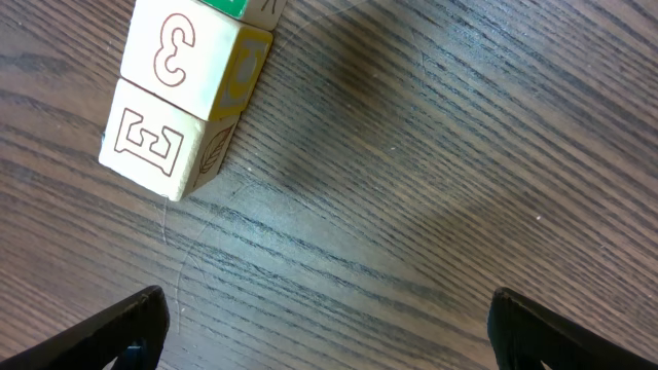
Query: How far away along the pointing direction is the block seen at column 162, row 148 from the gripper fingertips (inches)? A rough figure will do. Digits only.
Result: 1
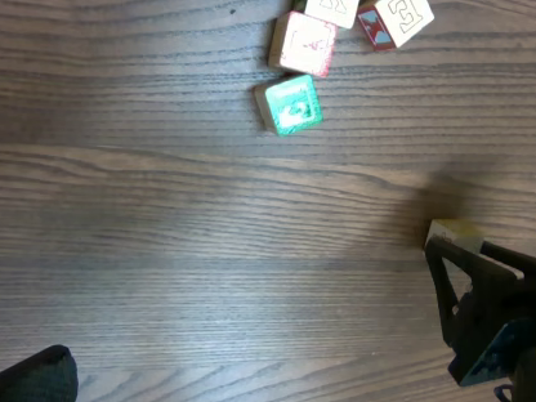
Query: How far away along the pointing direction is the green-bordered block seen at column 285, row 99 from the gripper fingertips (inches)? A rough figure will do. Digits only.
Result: 7
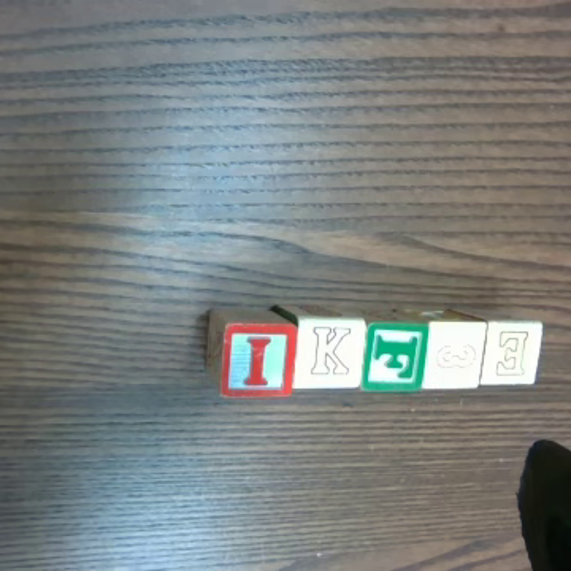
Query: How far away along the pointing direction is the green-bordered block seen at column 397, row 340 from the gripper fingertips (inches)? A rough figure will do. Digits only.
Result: 5
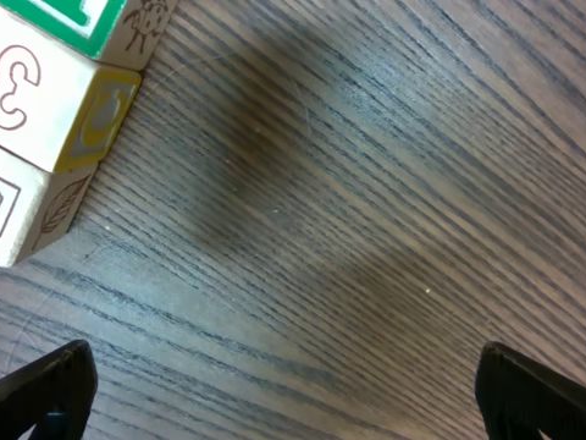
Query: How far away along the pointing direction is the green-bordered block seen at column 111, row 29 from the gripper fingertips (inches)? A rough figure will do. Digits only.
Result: 1
